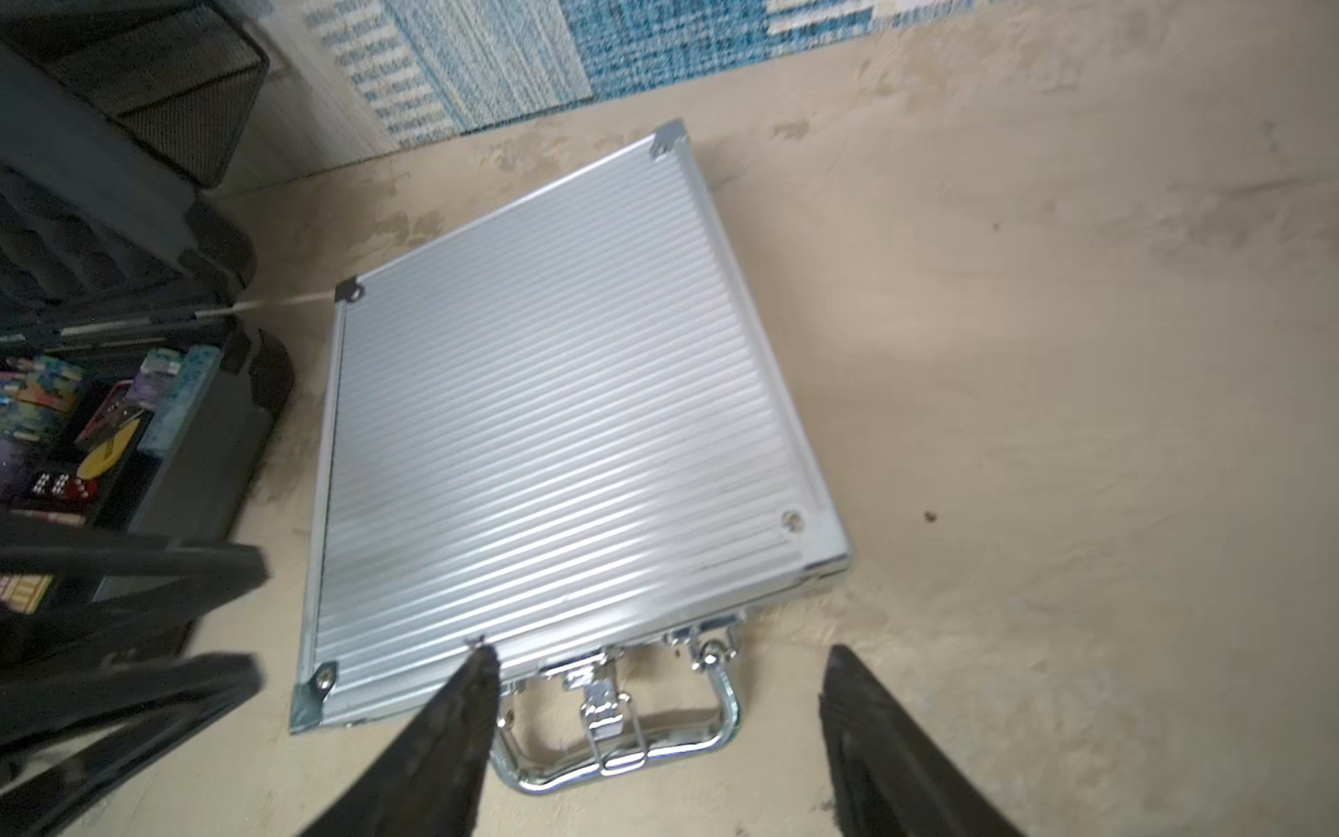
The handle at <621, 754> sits 19.1 cm from the camera.
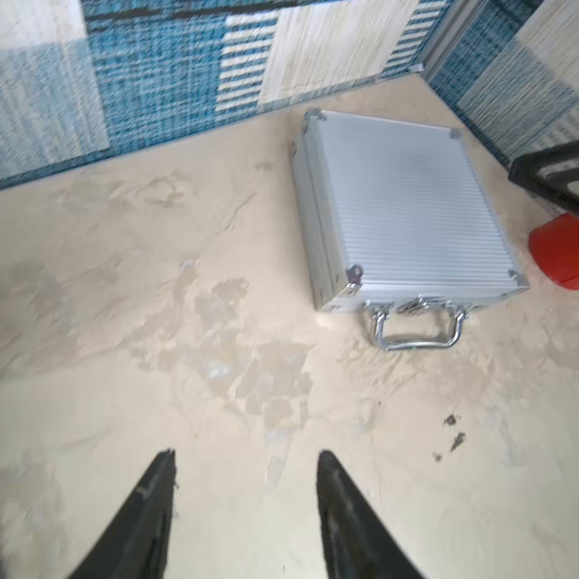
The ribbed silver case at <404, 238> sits 31.2 cm from the camera.
